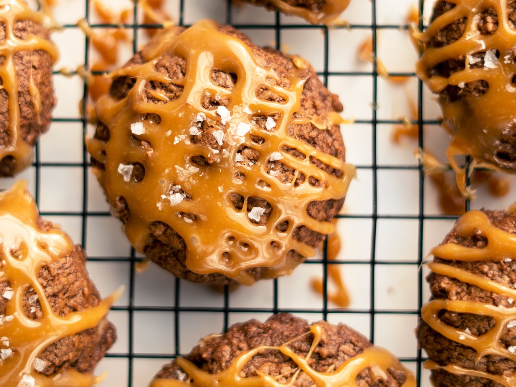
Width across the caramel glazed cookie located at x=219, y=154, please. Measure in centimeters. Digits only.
6.7
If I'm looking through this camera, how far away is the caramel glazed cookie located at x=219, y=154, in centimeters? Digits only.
21.4
